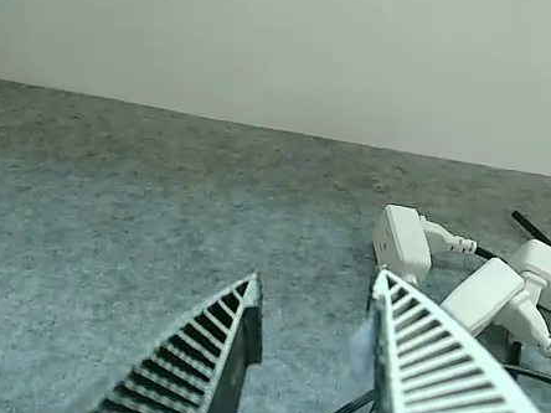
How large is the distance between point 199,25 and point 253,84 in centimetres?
6.5

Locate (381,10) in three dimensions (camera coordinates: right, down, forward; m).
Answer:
(0.082, -0.152, 0.432)

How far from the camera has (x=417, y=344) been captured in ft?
0.34

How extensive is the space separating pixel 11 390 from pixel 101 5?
12.81 inches

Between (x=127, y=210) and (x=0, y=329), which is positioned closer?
(x=0, y=329)

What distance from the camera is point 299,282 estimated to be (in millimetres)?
335

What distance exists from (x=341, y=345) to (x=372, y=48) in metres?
0.26

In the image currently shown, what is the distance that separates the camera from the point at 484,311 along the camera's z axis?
0.28 metres

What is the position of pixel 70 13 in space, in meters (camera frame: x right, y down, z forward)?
(-0.171, -0.161, 0.474)

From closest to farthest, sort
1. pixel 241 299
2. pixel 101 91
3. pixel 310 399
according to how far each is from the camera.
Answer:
pixel 241 299
pixel 310 399
pixel 101 91

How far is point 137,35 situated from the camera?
1.561 feet

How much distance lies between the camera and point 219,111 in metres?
0.50

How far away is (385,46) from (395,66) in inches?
0.73

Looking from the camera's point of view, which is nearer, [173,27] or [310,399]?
[310,399]

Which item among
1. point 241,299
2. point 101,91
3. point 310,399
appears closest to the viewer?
point 241,299

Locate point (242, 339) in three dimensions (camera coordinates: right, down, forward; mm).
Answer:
(-7, 28, 117)

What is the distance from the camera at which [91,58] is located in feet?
1.62

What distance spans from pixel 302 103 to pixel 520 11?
184mm

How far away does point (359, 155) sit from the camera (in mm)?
483

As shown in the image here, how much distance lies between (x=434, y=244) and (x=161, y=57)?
28.1 cm

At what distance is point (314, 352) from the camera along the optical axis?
288 mm

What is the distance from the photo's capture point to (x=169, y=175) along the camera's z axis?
1.408 feet
